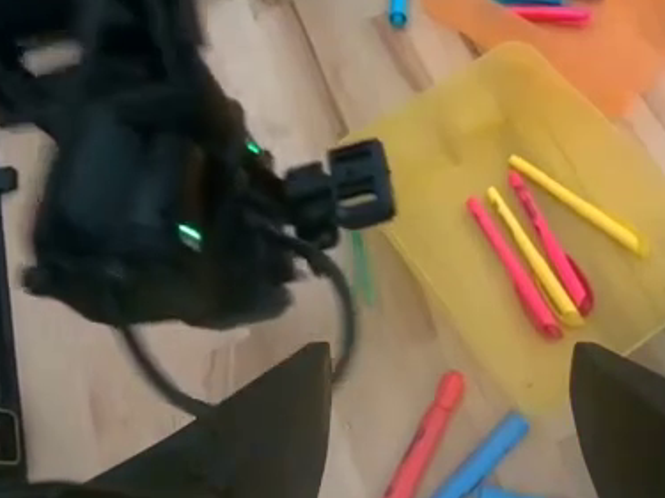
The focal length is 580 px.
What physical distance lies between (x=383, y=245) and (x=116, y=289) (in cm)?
28.2

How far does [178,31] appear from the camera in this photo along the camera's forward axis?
0.223 metres

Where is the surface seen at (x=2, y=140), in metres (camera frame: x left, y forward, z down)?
(0.333, 0.630, -0.110)

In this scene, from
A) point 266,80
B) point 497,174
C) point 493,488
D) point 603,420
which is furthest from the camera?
point 266,80

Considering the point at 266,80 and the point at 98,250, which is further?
the point at 266,80

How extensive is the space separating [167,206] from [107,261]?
2.9 centimetres

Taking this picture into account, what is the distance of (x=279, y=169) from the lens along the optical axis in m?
0.540

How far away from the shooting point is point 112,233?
0.701ft

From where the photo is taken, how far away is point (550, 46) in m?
0.535

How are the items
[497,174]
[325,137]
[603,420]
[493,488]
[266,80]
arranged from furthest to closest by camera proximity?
[266,80]
[325,137]
[497,174]
[493,488]
[603,420]

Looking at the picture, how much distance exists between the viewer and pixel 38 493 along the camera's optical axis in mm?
37

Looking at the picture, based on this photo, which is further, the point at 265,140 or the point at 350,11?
the point at 350,11

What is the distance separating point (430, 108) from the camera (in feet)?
1.559

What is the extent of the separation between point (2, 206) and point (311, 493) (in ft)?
1.957

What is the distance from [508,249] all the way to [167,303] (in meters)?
0.292

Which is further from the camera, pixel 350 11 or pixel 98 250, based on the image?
pixel 350 11

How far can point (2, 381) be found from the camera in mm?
503

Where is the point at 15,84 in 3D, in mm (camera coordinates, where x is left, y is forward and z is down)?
(118, 234, -62)

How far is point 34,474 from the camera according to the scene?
1.530ft

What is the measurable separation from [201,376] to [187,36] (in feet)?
1.015

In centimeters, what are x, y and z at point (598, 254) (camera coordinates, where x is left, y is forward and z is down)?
(-21.3, 43.9, 0.4)

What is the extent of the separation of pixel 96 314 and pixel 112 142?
7.2 cm

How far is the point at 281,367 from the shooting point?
0.092 meters
